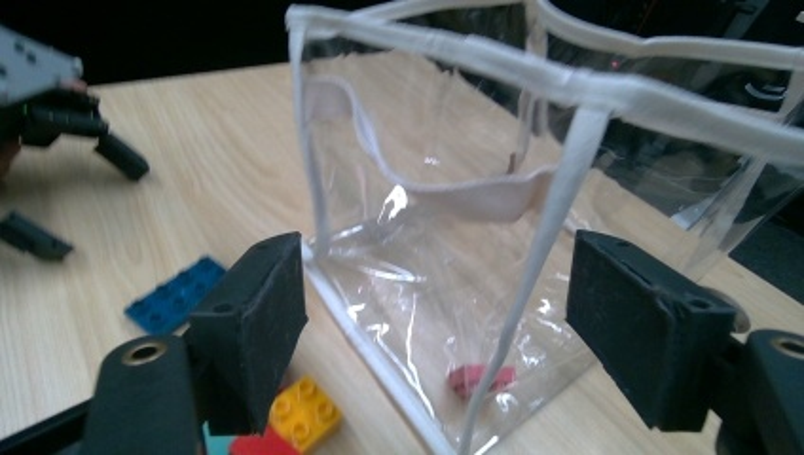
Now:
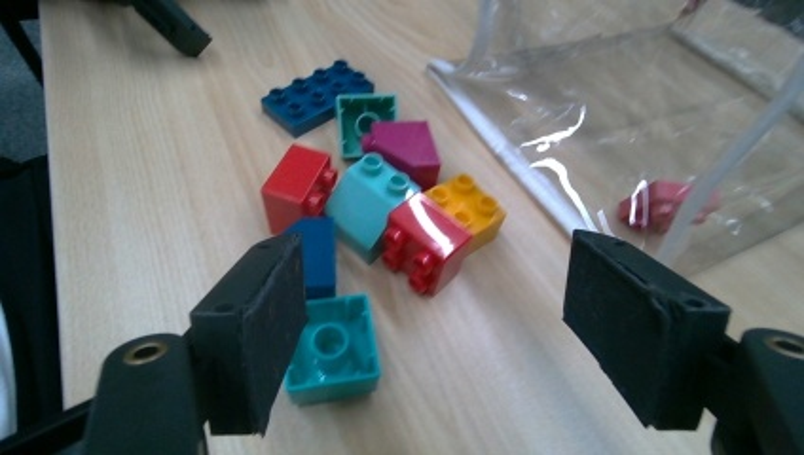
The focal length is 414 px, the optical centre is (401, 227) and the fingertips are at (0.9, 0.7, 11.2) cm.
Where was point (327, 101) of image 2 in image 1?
[189, 304]
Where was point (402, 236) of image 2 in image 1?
out of view
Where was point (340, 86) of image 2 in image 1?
[202, 287]
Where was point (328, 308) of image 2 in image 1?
out of view
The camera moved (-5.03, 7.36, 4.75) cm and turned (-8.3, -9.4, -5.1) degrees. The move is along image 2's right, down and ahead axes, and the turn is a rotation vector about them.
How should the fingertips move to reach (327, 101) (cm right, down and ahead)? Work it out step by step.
Same point in image 1: (189, 304)
Lens distortion: small
With the camera's turn undone = (189, 304) rotated by (8.3, 9.4, 5.1) degrees = (268, 225)
Disparity in y = 225 − 101 = 124 px
Pixels from centre = 225 − 227 = -2 px
Depth = (focal length × move down − pixels from centre × move ahead) / disparity = (414 × 7.36 − (-2) × 4.75) / 124 = (3047.04 − (-9.5)) / 124 = 3056.54 / 124 = 24.6 cm
Right of the camera = (x − centre x) × depth / focal length = (327 − 401) × 24.6 / 414 = -4.4 cm
Down from the camera = (y − centre y) × depth / focal length = (101 − 227) × 24.6 / 414 = -7.5 cm
Offset = (right, down, depth) − fingertips = (-4.4, -7.5, 24.6) − (0.9, 0.7, 11.2) = (-5.3, -8.2, 13.4) cm
Between the fingers? no
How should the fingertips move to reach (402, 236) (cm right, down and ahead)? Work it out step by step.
Same point in image 1: out of view, so can't triangulate
Depth by eye ≈ 17.0 cm
Right of the camera = (x − centre x) × depth / focal length = (402 − 401) × 17.0 / 414 = 0.0 cm
Down from the camera = (y − centre y) × depth / focal length = (236 − 227) × 17.0 / 414 = 0.4 cm
Offset = (right, down, depth) − fingertips = (0.0, 0.4, 17.0) − (0.9, 0.7, 11.2) = (-0.9, -0.3, 5.8) cm
Between the fingers? no
